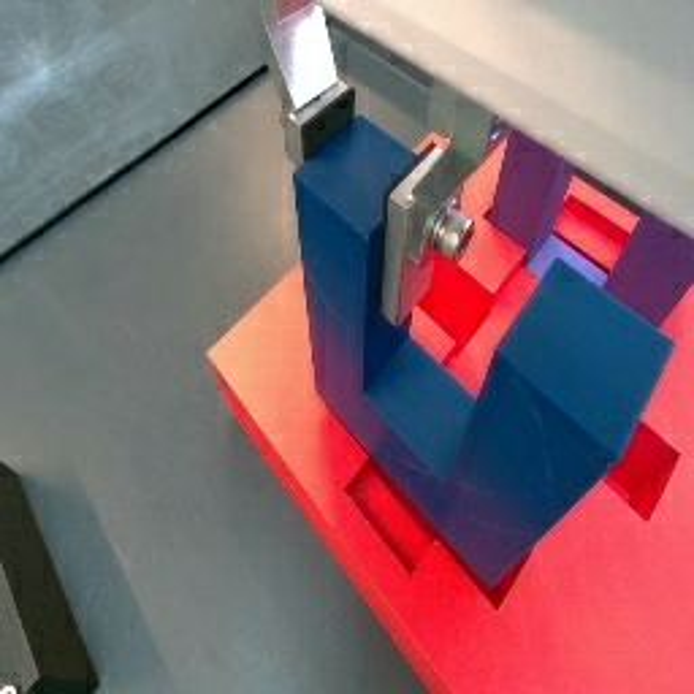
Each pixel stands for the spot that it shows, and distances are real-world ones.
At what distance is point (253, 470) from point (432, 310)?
0.142 metres

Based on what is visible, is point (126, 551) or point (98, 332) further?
point (98, 332)

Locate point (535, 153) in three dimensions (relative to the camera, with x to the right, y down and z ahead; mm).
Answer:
(101, -75, 217)

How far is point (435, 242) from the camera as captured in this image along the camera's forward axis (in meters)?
0.116

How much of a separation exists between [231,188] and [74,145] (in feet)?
0.448

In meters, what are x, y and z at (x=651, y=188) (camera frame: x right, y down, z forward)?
(0.045, -0.017, 0.061)

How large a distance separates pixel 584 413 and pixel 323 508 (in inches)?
4.90

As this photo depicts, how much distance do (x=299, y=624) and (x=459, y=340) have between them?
0.162m

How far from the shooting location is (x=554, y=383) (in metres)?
0.099

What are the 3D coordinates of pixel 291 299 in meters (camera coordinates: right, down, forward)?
(-0.028, -0.020, 0.244)

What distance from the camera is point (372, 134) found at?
13.7 centimetres

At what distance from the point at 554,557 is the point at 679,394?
9.5 cm

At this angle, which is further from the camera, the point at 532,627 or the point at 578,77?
the point at 532,627

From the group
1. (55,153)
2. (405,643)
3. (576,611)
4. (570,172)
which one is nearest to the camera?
(576,611)

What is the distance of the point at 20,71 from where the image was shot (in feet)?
1.124

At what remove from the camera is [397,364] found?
0.593 ft

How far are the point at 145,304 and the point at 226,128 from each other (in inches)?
6.33

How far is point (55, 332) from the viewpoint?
31.1 centimetres

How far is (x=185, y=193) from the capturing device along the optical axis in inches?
14.43

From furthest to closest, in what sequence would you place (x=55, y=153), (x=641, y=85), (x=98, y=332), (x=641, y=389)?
(x=55, y=153) → (x=98, y=332) → (x=641, y=389) → (x=641, y=85)

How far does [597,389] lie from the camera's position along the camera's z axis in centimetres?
9.7

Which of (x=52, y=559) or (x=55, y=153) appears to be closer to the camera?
(x=52, y=559)

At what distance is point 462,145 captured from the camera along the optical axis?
0.348ft
